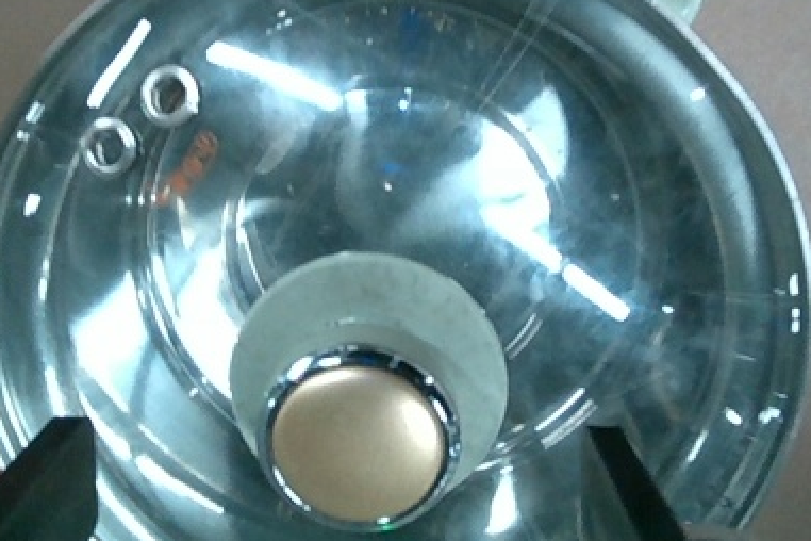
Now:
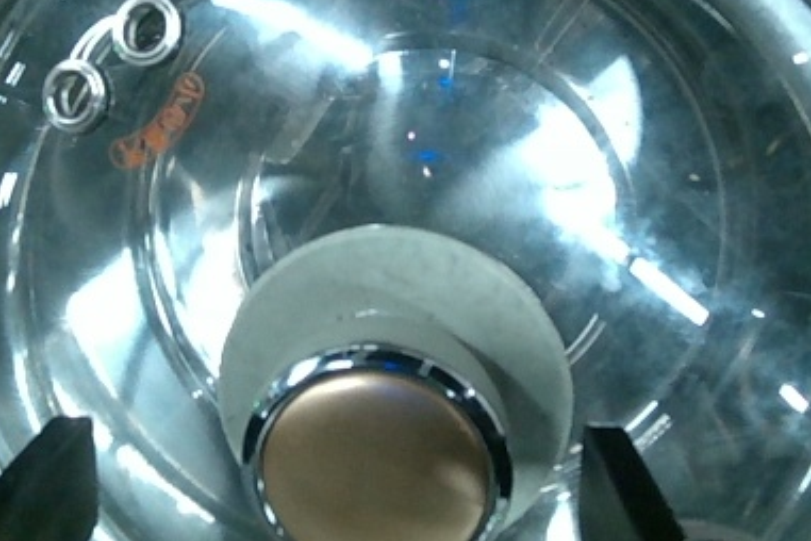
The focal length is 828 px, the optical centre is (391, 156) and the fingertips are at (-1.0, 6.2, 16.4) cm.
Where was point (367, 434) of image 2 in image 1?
[351, 416]
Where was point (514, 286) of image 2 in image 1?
[462, 298]
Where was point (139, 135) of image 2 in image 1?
[162, 179]
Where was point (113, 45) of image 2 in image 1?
[142, 109]
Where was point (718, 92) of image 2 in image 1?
[632, 128]
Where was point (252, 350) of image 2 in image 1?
[258, 350]
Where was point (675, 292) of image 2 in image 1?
[600, 291]
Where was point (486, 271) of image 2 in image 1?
[441, 286]
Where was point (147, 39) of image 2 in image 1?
[170, 103]
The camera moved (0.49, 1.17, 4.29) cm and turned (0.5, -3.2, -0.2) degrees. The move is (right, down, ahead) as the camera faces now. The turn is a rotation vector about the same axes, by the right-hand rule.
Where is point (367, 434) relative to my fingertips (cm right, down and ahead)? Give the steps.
Same point in image 1: (351, 416)
Lens distortion: small
Without the rotation = (351, 416) rotated by (-0.5, 3.2, 0.2) degrees = (396, 424)
Shift in x = 396 - 367 = 29 px
Pixels from centre = 396 - 391 = 5 px
Depth = (focal length * move right - pixels from centre * move ahead) / shift = (828 * 0.49 - 5 * 4.29) / 29 = (405.72 - 21.45) / 29 = 384.27 / 29 = 13.3 cm
Right of the camera = (x - centre x) * depth / focal length = (367 - 391) * 13.3 / 828 = -0.4 cm
Down from the camera = (y - centre y) * depth / focal length = (434 - 156) * 13.3 / 828 = 4.5 cm
From the fingertips = (right, down, depth) - fingertips = (-0.4, 4.5, 13.3) - (-1.0, 6.2, 16.4) = (0.6, -1.7, -3.1) cm
Between the fingers? no
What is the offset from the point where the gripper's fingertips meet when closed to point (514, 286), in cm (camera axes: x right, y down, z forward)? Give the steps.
Same point in image 1: (462, 298)
Lens distortion: small
Without the rotation = (462, 298) rotated by (-0.5, 3.2, 0.2) degrees = (508, 307)
Shift in y = 307 - 286 = 21 px
Pixels from centre = 307 - 156 = 151 px
Depth = (focal length * move down - pixels from centre * move ahead) / shift = (828 * 1.17 - 151 * 4.29) / 21 = (968.76 - 647.79) / 21 = 320.97 / 21 = 15.3 cm
Right of the camera = (x - centre x) * depth / focal length = (514 - 391) * 15.3 / 828 = 2.3 cm
Down from the camera = (y - centre y) * depth / focal length = (286 - 156) * 15.3 / 828 = 2.4 cm
From the fingertips = (right, down, depth) - fingertips = (2.3, 2.4, 15.3) - (-1.0, 6.2, 16.4) = (3.3, -3.8, -1.1) cm
Between the fingers? no
